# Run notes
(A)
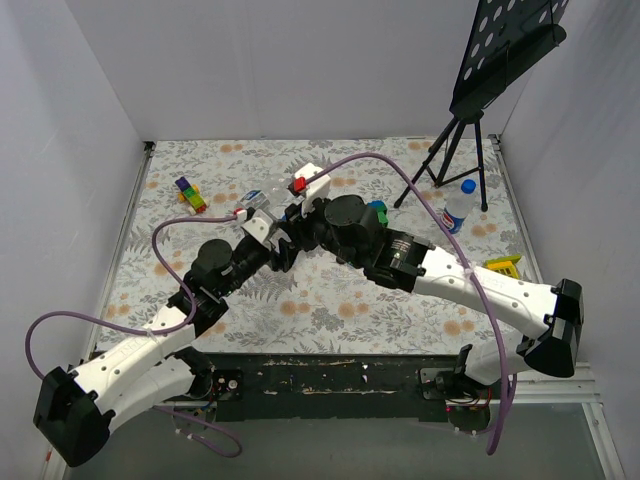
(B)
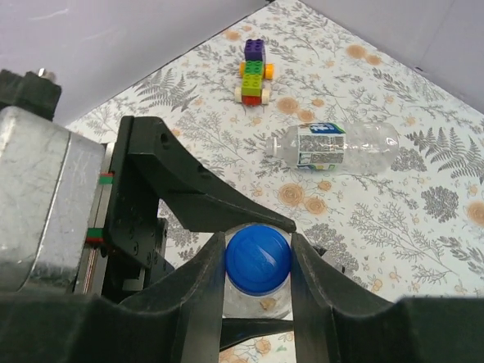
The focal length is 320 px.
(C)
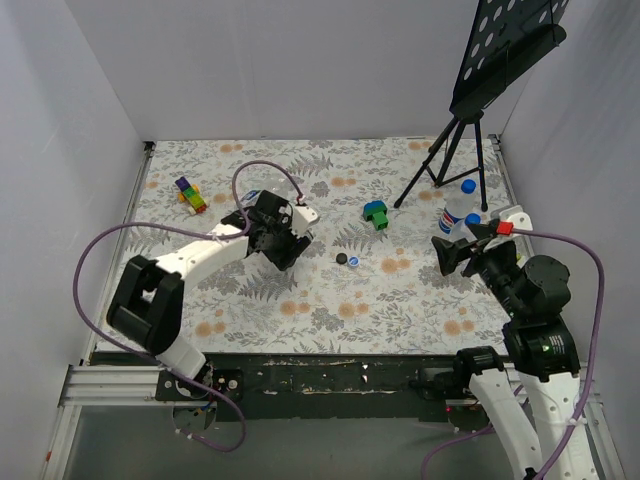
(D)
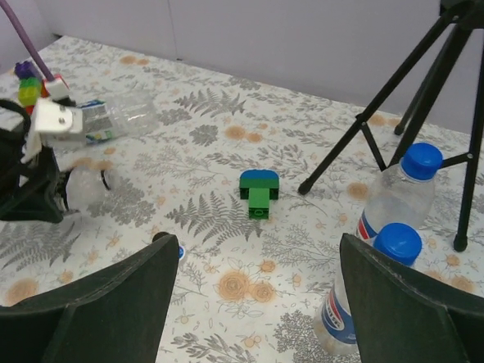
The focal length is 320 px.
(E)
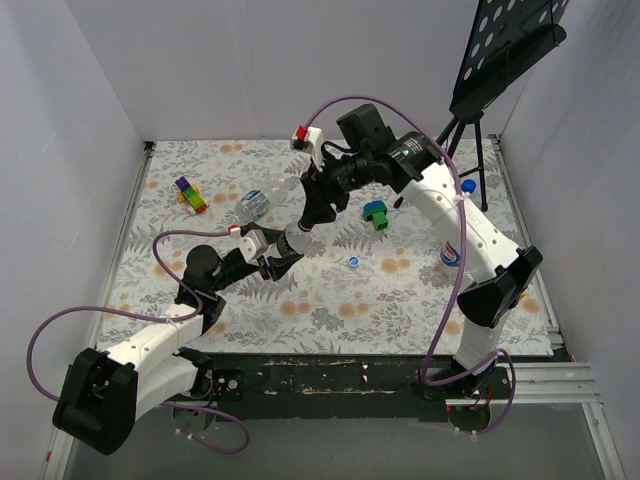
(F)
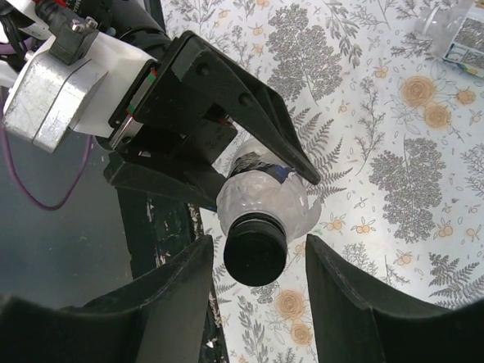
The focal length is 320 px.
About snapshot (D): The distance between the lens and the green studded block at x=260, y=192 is 50.4 cm.
